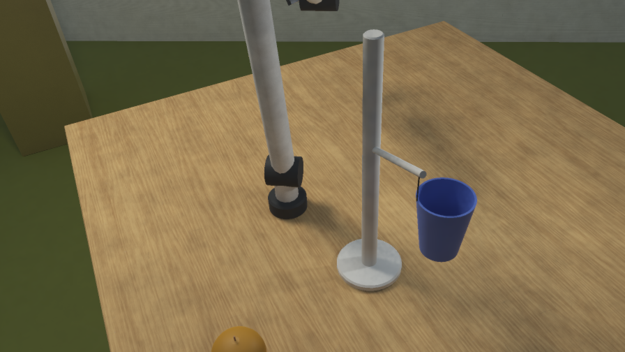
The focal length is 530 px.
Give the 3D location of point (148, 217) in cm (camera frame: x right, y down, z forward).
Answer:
(-33.8, 8.6, 110.1)

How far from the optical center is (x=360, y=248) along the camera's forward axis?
984 millimetres

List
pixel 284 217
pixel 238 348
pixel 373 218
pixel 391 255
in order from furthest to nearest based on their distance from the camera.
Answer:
1. pixel 284 217
2. pixel 391 255
3. pixel 373 218
4. pixel 238 348

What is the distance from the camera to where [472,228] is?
1027mm

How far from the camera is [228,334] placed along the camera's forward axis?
31.06 inches

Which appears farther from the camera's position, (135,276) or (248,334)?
(135,276)

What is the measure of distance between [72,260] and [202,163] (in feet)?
3.573

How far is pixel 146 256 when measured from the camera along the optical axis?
1.018 metres

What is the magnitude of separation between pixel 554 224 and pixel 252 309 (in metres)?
0.594

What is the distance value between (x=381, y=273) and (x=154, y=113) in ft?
2.593

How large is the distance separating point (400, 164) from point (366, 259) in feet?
0.948

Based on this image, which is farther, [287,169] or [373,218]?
[287,169]

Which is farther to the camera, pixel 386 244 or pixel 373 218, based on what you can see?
pixel 386 244

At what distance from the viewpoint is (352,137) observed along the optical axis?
4.188 feet

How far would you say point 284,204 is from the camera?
1056 millimetres

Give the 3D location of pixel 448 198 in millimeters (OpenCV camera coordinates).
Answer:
(190, 32, 742)

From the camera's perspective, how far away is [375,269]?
944 millimetres

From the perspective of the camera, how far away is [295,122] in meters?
1.338

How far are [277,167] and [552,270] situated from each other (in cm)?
52.7

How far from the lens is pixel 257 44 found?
2.598 feet

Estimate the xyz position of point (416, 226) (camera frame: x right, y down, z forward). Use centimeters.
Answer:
(20.4, 9.9, 103.9)

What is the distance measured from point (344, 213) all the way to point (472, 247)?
25.6cm

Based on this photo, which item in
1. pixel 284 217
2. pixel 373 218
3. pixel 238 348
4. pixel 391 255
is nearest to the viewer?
pixel 238 348
